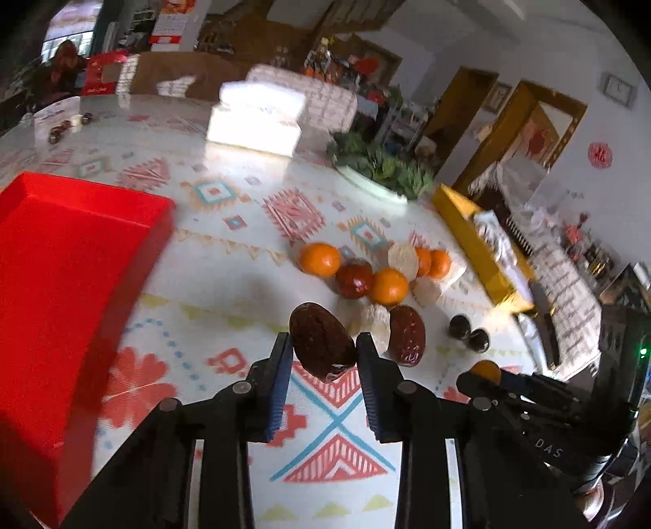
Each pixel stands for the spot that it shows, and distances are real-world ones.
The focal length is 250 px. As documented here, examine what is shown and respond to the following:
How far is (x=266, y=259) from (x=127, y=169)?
0.704ft

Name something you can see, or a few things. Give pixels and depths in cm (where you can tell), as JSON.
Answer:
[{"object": "dates", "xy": [321, 346], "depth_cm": 11.4}, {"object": "red tray", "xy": [61, 285]}]

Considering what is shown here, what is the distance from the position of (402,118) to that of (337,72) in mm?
1467

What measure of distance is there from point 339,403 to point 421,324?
0.284ft

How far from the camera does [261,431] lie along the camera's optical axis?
0.211 ft

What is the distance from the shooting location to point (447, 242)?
387 millimetres

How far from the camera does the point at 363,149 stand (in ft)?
1.288

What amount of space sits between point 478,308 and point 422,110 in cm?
392.4

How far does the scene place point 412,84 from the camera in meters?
3.380

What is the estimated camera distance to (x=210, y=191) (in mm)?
235

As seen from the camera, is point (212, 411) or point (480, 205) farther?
point (480, 205)

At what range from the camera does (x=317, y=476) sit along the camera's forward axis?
0.107 metres

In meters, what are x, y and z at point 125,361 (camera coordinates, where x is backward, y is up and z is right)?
(-0.105, -0.051, -0.116)

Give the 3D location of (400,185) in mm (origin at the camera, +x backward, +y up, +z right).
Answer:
(-361, 139, 119)

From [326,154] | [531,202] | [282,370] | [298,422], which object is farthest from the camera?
[531,202]

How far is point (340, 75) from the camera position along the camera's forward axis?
215.3cm

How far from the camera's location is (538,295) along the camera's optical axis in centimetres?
29.1

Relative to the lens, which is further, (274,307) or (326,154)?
(326,154)
